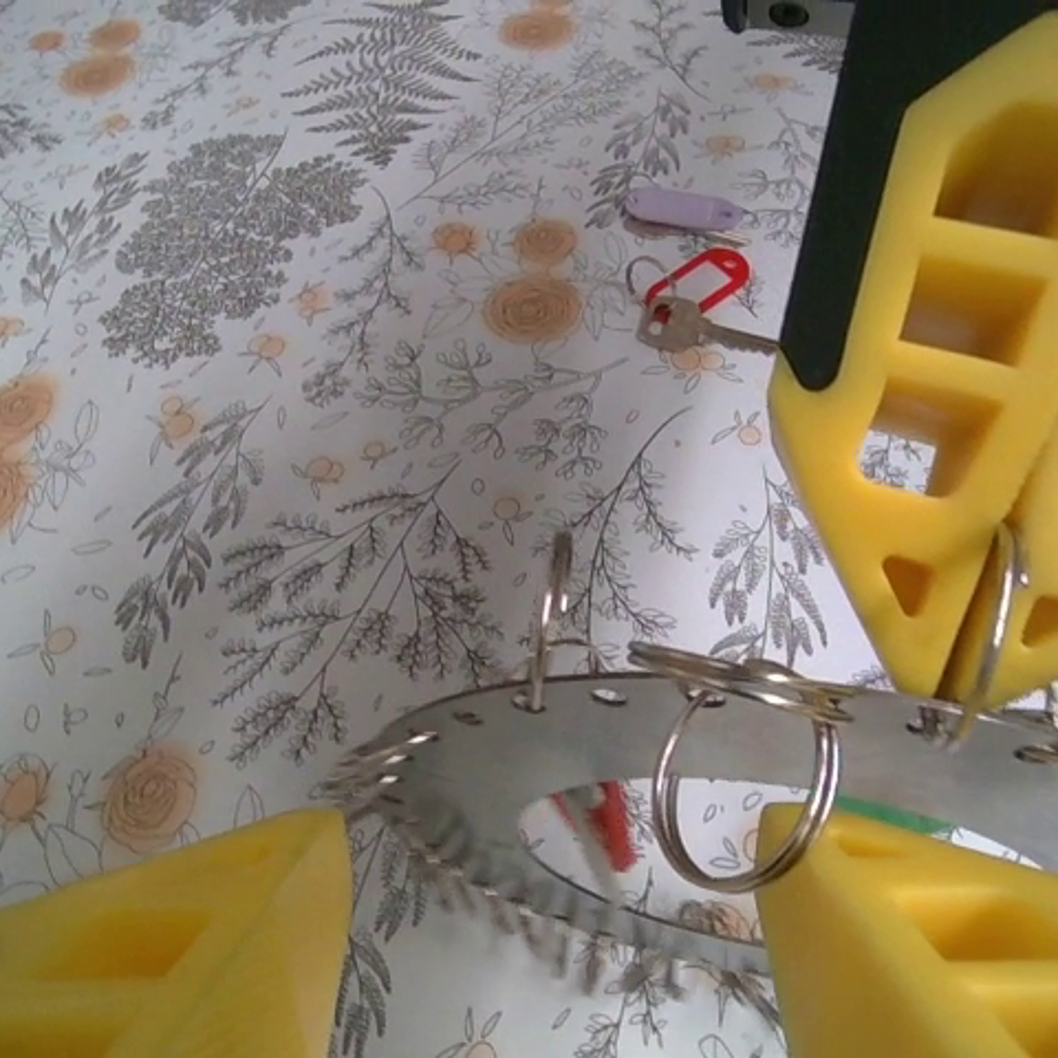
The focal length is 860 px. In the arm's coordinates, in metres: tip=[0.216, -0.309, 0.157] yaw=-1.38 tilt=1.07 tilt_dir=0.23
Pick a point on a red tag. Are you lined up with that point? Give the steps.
Red tag: pixel (728, 263)
Spot straight below the gripper: (588, 1005)
Offset right in the picture: about 0.067 m
Offset up in the picture: about 0.266 m
Picture right, in the arm's axes = (cos(yaw), sin(yaw)) = (cos(-1.38), sin(-1.38)) = (0.190, -0.982)
Picture up, in the arm's axes = (-sin(yaw), cos(yaw)) = (0.982, 0.190)
Move = offset right * picture right + offset up * picture up = 0.067 * (0.190, -0.982) + 0.266 * (0.982, 0.190) = (0.274, -0.015) m
Target = tip + move = (0.216, -0.309) + (0.274, -0.015) = (0.490, -0.324) m
Distance to move = sqrt(0.274^2 + (-0.015)^2) = 0.274 m
Lined up (within 0.02 m)? 0.274 >= 0.02, so no
